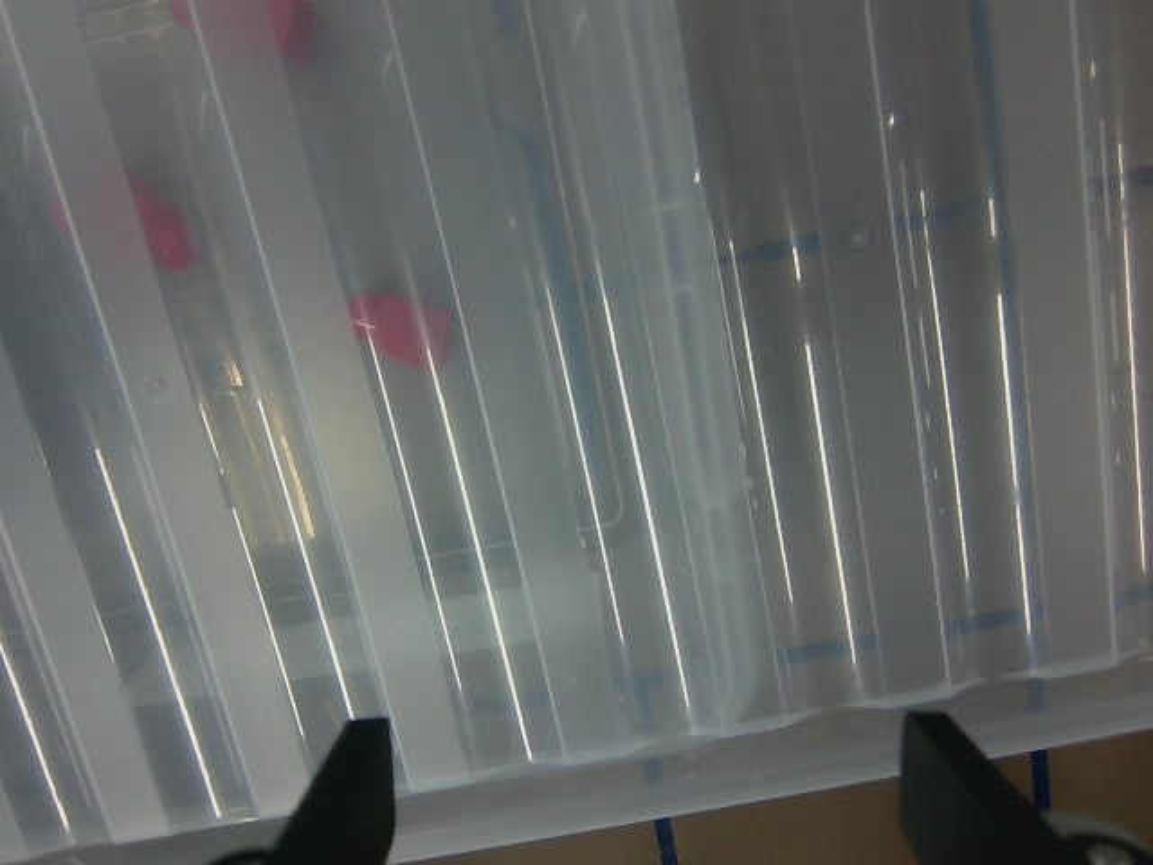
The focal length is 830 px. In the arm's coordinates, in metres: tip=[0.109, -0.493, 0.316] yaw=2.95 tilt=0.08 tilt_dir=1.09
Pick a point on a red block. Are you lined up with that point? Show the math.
Red block: pixel (386, 319)
Where the gripper would land: (624, 522)
Gap right in the picture ≈ -0.082 m
Gap up in the picture ≈ 0.075 m
Picture right, in the arm's axes = (cos(yaw), sin(yaw)) = (cos(2.95), sin(2.95)) = (-0.982, 0.190)
Picture up, in the arm's axes = (-sin(yaw), cos(yaw)) = (-0.190, -0.982)
Move = gap right × picture right + gap up × picture up = -0.082 × (-0.982, 0.190) + 0.075 × (-0.190, -0.982) = (0.066, -0.089) m
New position = tip + move = (0.109, -0.493) + (0.066, -0.089) = (0.175, -0.582) m
Distance to move = √(0.066² + (-0.089)²) = 0.111 m
Lined up (within 0.02 m)? 0.111 ≥ 0.02, so no
